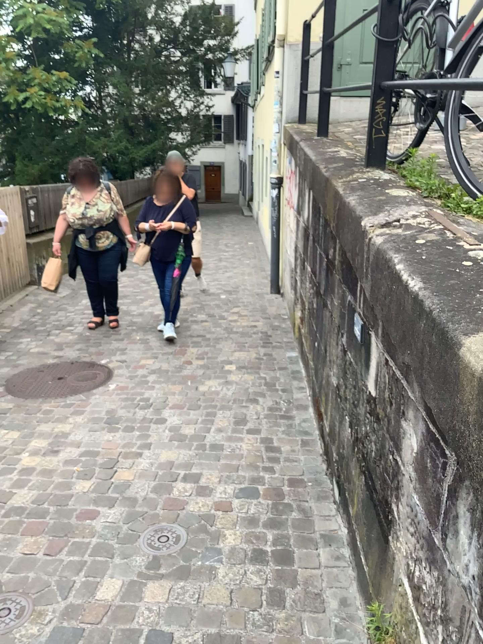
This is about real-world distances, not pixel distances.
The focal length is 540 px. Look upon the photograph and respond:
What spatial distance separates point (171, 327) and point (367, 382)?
10.4 feet

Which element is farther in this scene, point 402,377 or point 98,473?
point 98,473

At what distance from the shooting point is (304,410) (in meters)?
3.29

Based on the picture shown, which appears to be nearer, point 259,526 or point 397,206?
point 397,206

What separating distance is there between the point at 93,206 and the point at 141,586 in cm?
354

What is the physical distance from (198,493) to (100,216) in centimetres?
299

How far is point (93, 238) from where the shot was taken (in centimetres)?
477

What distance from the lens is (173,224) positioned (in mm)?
4566

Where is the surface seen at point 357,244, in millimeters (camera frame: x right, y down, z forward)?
(304, -185, 1399)

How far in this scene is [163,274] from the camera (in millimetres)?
4617

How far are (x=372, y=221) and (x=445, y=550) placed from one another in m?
0.77

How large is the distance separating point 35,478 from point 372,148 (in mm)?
2131

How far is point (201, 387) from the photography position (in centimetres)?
364

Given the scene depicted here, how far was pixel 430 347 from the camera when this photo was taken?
854 millimetres

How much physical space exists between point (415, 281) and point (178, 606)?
4.52ft

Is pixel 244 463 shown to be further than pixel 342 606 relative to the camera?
Yes

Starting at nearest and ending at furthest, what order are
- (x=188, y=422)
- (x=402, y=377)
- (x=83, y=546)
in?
1. (x=402, y=377)
2. (x=83, y=546)
3. (x=188, y=422)

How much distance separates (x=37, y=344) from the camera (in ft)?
15.3

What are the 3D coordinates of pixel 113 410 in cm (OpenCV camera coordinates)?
(-78, 59, 331)

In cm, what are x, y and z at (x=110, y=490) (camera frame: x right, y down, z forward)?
(-59, 80, 246)

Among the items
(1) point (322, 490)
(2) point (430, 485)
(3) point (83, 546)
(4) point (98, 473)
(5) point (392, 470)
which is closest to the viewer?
(2) point (430, 485)

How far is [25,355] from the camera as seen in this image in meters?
4.43

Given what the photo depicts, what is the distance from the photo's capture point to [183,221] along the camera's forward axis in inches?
182
